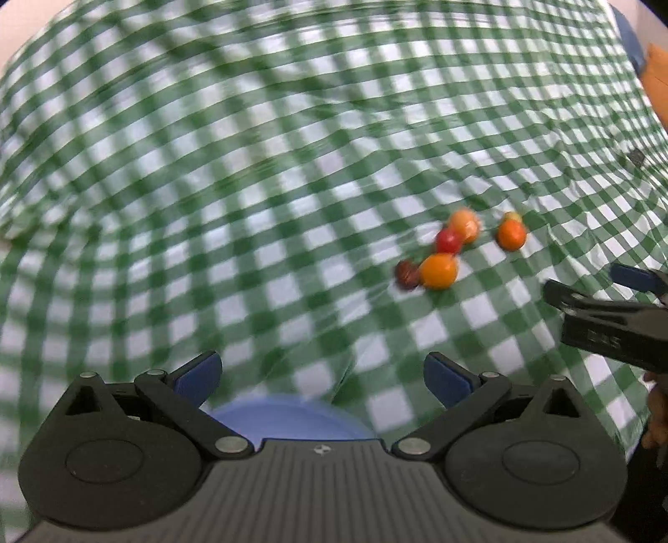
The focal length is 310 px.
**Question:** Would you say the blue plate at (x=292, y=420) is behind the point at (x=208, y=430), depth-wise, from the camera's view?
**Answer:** yes

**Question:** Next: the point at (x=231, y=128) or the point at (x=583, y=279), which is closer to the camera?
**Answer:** point at (x=583, y=279)

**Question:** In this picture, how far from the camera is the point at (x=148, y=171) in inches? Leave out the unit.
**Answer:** 15.4

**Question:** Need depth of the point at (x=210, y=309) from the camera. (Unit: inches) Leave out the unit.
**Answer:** 13.0

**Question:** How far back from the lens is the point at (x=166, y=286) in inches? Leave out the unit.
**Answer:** 14.1

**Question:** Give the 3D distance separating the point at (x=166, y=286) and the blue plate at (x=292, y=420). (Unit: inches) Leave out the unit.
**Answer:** 9.4

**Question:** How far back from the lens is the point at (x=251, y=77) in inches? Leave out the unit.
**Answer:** 15.1

